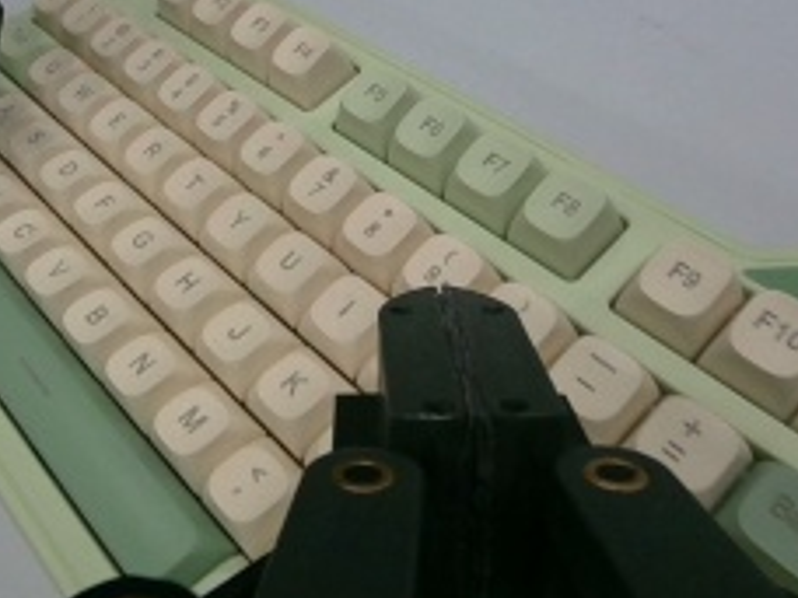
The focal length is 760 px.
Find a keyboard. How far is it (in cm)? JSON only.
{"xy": [134, 222], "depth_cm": 18.5}
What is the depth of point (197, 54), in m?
0.220
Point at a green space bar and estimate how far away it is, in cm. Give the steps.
Location: (148, 522)
Opposite edges: (28, 440), (96, 384)
Span in the image = √((96 − 28)² + (440 − 384)²) = 88 px
Real span ≈ 1.7 cm
Depth = focal length × real span / span in the image = 760 × 1.7 / 88 = 14.7 cm
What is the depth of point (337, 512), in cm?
6.5
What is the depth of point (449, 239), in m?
0.158
